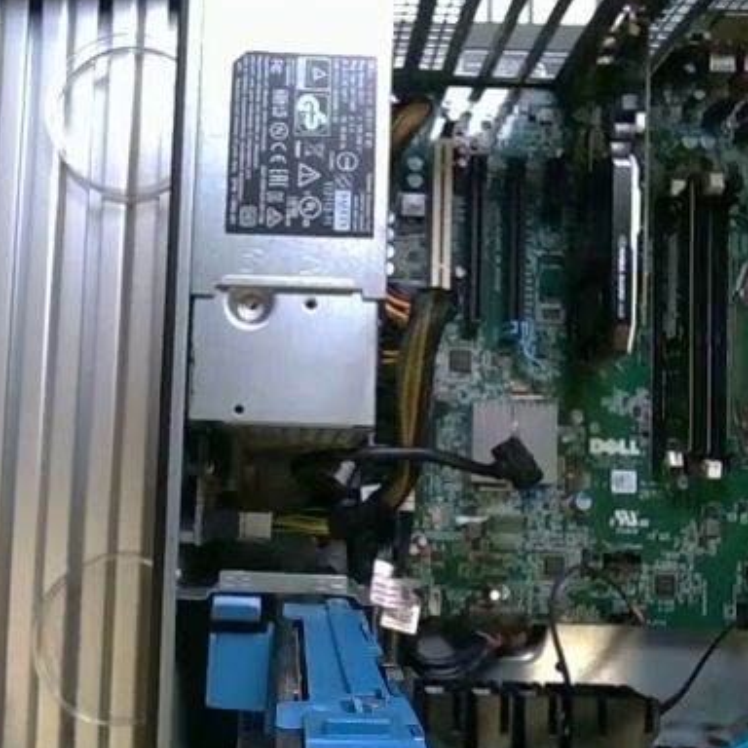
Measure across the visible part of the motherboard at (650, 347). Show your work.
Physical size ≈ 28.6 cm
Endpoints: (650, 92), (650, 624)
Size in the image = 624 - 92 = 532 px
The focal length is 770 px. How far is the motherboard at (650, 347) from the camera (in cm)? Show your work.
Depth = focal length · physical size / size in the image = 770 · 28.6 / 532 = 41.4 cm
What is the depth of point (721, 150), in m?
0.407
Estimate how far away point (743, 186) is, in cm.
40.2
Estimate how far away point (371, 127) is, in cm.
26.2
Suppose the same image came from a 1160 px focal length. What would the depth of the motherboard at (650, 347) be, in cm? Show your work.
Depth = focal length · physical size / size in the image = 1160 · 28.6 / 532 = 62.4 cm
